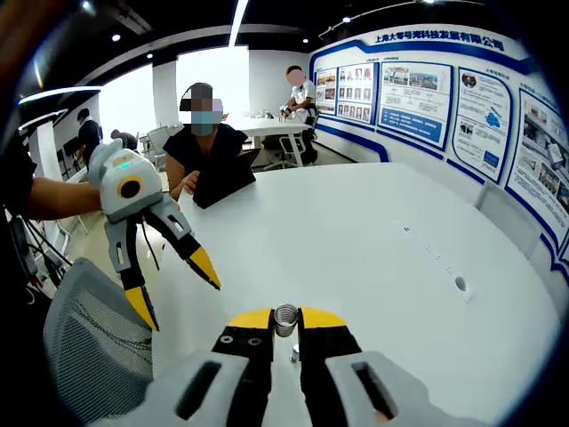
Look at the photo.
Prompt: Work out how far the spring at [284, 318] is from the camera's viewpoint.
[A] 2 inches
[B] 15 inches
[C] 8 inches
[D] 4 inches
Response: D

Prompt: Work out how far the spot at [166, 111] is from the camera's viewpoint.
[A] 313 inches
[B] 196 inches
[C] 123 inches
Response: C

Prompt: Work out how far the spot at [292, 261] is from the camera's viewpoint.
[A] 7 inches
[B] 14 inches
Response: B

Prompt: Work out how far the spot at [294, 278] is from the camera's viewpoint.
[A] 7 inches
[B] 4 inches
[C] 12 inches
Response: C

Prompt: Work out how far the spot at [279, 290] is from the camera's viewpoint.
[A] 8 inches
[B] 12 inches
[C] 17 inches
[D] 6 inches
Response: B

